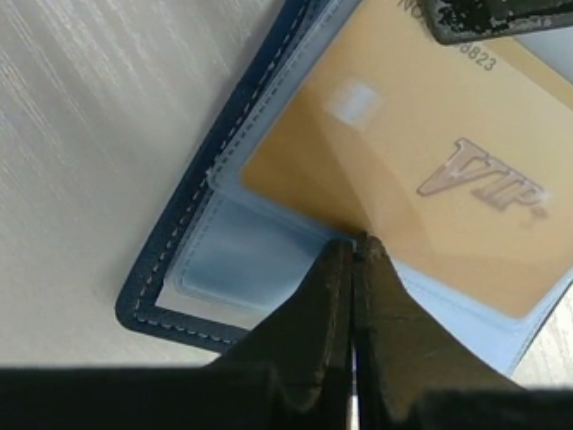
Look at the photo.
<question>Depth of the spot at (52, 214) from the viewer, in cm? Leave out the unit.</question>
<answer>13.2</answer>
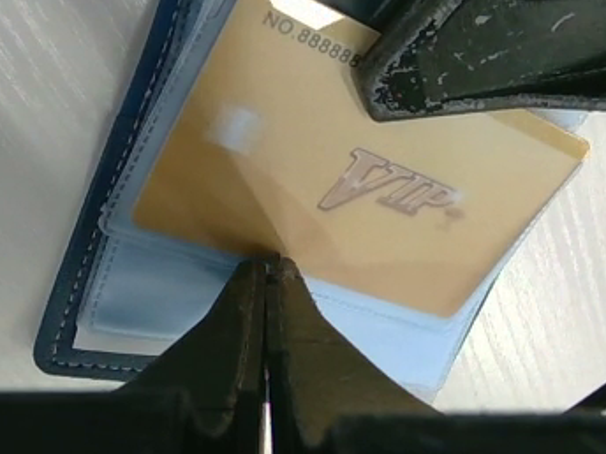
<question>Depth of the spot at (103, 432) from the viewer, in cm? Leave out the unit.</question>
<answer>3.3</answer>
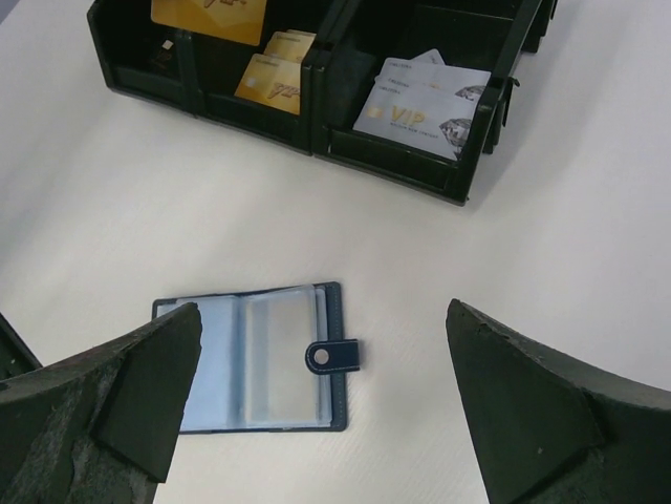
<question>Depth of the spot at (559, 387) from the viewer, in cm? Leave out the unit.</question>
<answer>7.8</answer>
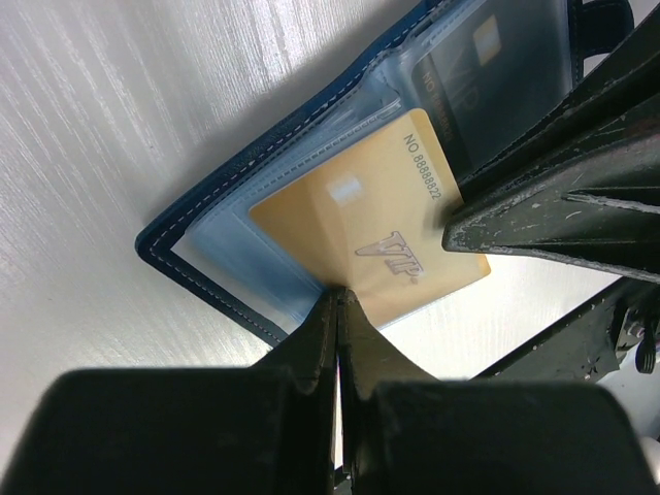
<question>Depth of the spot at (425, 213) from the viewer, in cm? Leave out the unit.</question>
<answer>12.4</answer>
